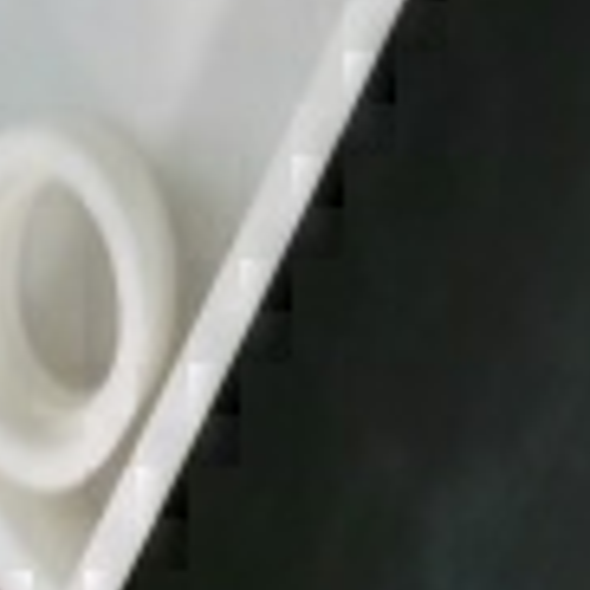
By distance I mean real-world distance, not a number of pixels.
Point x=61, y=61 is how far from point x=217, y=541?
It comes to 5.6 cm.

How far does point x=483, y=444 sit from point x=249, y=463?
About 4.5 cm apart.

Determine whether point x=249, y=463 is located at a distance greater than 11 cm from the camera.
Yes.

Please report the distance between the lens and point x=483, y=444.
Its depth is about 19.4 cm.

